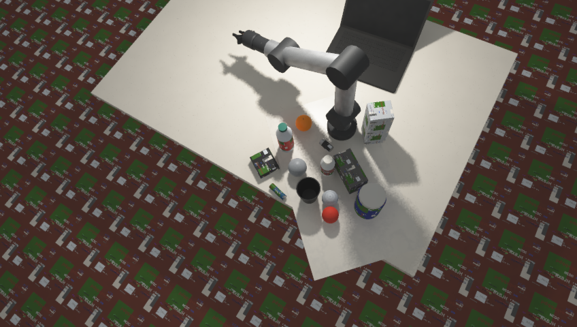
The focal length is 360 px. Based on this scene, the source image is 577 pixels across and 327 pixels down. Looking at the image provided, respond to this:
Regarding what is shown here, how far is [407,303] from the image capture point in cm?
166.6

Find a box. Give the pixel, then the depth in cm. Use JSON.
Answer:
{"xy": [265, 163], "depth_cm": 128.1}

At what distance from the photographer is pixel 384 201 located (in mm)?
1073

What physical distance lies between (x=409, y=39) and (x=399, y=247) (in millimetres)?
805

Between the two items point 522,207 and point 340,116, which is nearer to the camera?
point 340,116

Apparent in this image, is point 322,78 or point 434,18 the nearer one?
point 322,78

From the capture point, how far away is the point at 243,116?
1.390 metres

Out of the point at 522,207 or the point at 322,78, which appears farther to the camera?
the point at 522,207

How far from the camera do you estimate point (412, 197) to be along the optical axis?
1.219 m

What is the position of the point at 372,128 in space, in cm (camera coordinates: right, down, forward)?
(27.9, -11.6, 117.9)

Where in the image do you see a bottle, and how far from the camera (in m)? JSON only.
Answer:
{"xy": [285, 137], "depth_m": 1.211}

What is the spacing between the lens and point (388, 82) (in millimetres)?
1374

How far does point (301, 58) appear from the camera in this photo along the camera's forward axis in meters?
1.115

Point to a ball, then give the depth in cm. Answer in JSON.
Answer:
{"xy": [297, 167], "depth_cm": 122.5}

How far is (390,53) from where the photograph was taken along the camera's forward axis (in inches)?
55.85

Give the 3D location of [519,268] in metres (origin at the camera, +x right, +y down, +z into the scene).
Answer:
(1.091, 0.493, 1.678)

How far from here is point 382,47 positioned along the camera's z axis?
1432 mm

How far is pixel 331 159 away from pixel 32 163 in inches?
75.26

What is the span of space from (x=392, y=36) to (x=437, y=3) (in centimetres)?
113.0

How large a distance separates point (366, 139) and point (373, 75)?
294 mm
